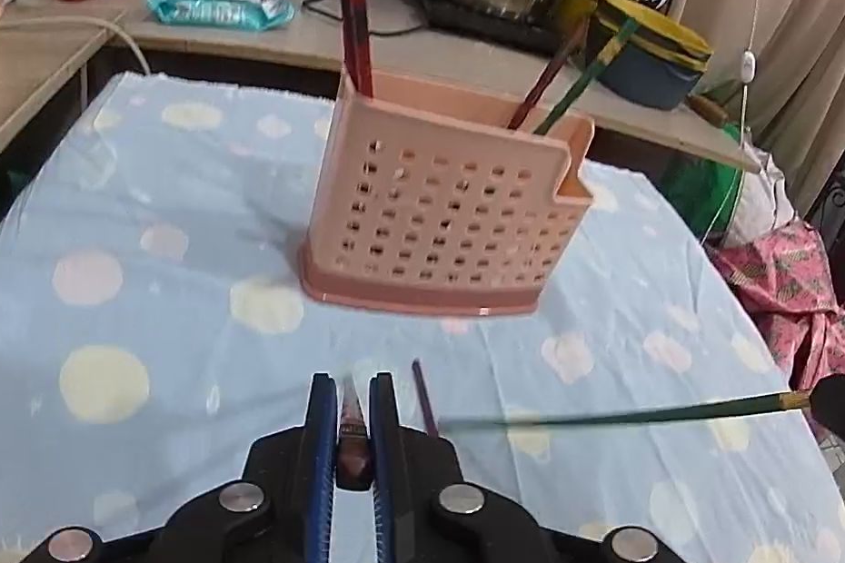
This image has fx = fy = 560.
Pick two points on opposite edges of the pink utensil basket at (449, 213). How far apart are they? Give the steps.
True size ≈ 15.8 cm
Opposite edges: (427, 314), (478, 91)
Apparent size = sqrt((478 - 427)^2 + (314 - 91)^2) = 229 px
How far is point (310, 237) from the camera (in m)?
0.38
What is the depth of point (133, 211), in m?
0.40
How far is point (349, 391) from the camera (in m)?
0.32
